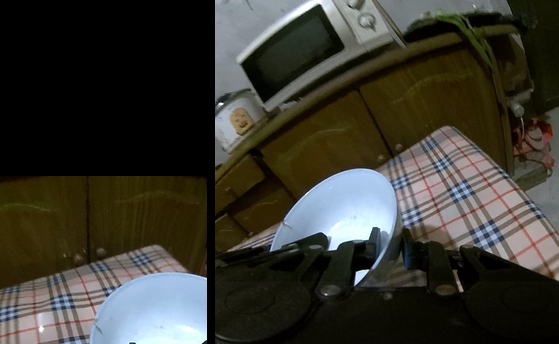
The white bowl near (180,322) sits 0.180 m from the camera.
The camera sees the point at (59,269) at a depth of 0.561 m.
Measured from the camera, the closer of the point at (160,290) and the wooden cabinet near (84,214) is the point at (160,290).
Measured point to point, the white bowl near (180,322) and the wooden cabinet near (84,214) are 0.386 m apart.
